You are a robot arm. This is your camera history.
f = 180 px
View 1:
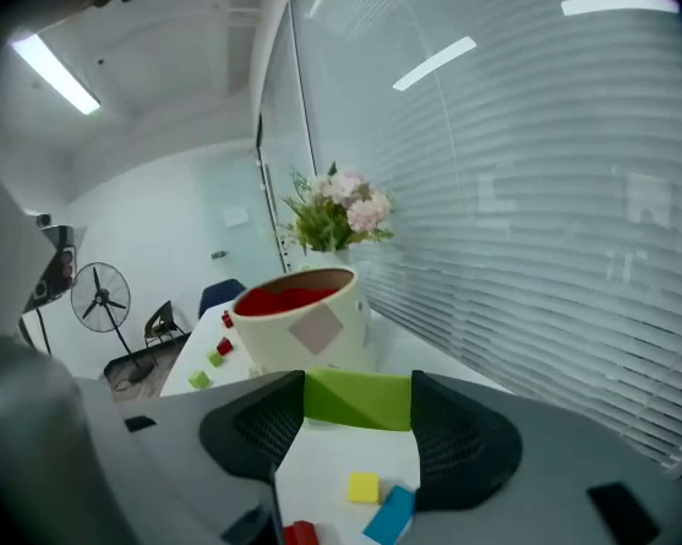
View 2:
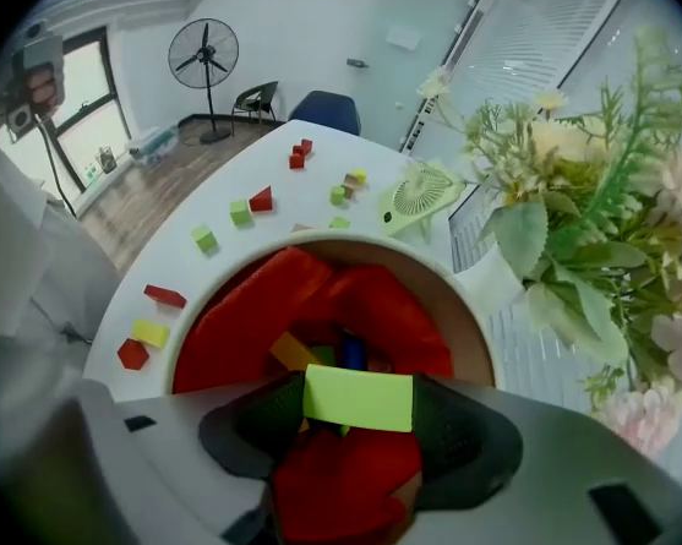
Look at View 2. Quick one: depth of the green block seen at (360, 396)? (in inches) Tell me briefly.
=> The camera sees the green block seen at (360, 396) at a depth of 3.2 inches.
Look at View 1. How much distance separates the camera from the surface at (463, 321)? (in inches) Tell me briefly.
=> Looking through the camera, the surface at (463, 321) is about 12.3 inches away.
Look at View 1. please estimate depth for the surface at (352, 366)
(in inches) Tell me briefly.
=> The range from the camera to the surface at (352, 366) is 8.2 inches.
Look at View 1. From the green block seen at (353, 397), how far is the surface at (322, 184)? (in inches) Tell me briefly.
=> distance from the green block seen at (353, 397) to the surface at (322, 184) is roughly 12.0 inches
